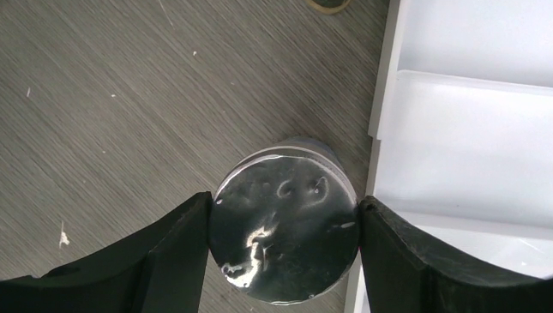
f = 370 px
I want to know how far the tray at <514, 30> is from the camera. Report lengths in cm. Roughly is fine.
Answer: 26
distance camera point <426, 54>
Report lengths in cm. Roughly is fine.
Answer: 26
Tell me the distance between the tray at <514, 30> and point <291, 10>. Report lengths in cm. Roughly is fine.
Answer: 16
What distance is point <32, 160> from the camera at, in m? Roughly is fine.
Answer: 0.31
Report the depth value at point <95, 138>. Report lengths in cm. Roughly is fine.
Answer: 30
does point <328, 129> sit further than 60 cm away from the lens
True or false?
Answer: false
